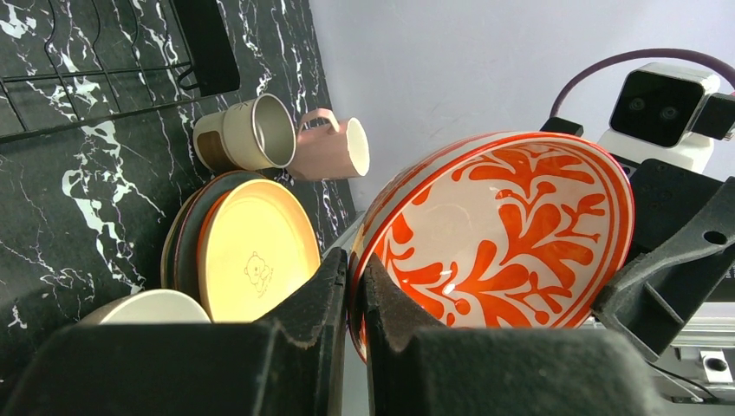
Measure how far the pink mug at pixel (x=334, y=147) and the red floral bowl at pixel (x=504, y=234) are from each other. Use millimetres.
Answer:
~365 millimetres
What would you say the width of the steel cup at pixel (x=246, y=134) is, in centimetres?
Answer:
~6.7 centimetres
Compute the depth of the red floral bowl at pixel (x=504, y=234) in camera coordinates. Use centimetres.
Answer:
~17.2 centimetres
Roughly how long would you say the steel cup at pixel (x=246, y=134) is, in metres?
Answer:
~0.108 metres
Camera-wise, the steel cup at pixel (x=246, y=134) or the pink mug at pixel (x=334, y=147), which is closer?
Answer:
the steel cup
